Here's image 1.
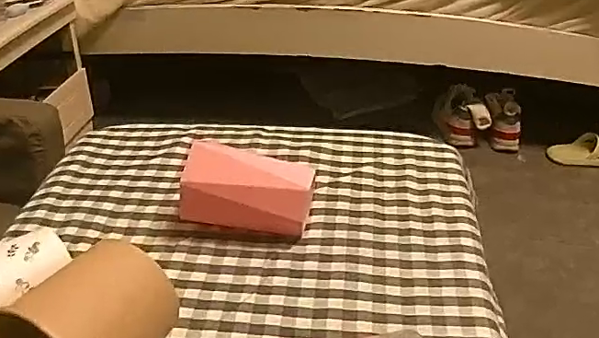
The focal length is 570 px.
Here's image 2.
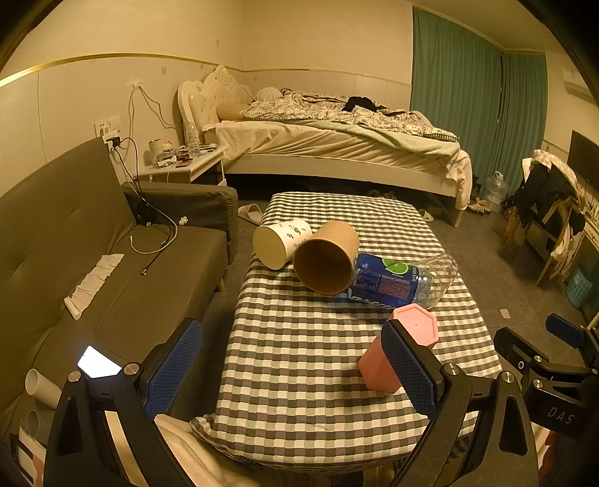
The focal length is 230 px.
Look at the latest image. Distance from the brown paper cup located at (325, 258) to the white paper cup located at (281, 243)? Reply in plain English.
78 millimetres or so.
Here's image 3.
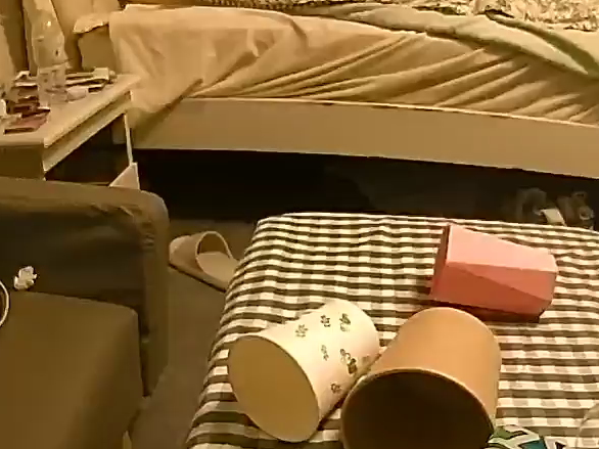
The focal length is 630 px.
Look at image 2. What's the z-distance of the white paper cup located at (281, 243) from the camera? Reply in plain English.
Around 331 millimetres.
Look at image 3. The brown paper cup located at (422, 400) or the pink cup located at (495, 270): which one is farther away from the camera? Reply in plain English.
The pink cup is further away.
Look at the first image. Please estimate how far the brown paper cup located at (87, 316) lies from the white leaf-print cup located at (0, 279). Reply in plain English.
approx 84 millimetres
